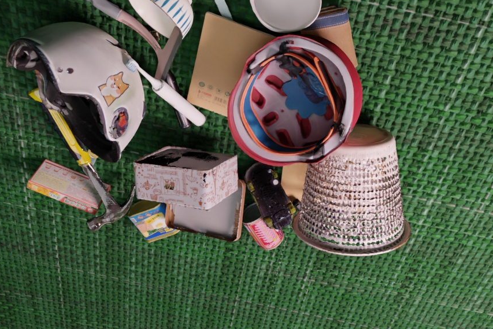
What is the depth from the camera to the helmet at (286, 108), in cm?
90.6
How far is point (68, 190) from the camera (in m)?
1.161
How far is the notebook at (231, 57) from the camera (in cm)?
98.4
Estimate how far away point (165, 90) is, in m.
0.967
